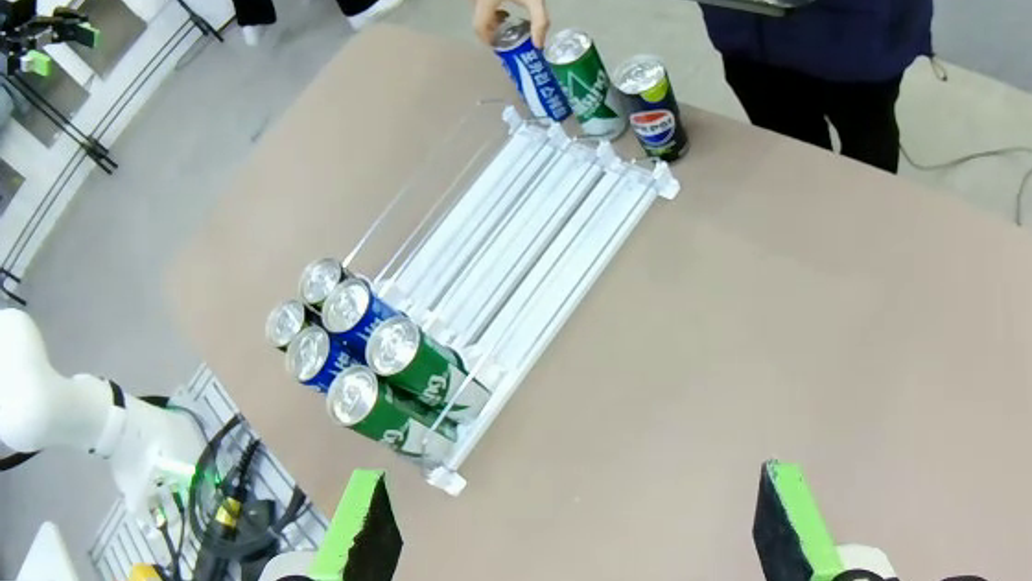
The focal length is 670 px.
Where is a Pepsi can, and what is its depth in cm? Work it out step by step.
Position in the image: (645, 94)
Edges: (629, 116), (675, 101)
Size in the image = √((675 - 629)² + (116 - 101)²) = 48 px
Physical size ≈ 4.7 cm
Depth = focal length × physical size / size in the image = 670 × 4.7 / 48 = 65.6 cm
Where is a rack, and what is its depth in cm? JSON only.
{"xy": [502, 260], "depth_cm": 70.0}
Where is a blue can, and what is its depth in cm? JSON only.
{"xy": [317, 355], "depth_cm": 54.3}
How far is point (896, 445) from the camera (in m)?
0.49
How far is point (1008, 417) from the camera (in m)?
0.46
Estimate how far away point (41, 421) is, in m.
0.62
